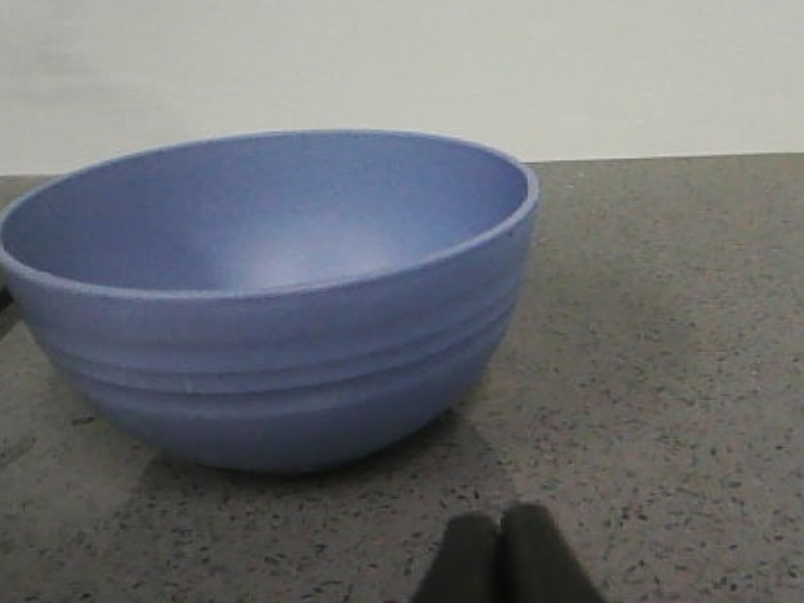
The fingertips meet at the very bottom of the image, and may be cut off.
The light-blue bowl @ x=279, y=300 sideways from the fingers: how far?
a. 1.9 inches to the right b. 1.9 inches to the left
b
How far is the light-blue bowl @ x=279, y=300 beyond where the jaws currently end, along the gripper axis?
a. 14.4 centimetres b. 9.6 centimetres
b
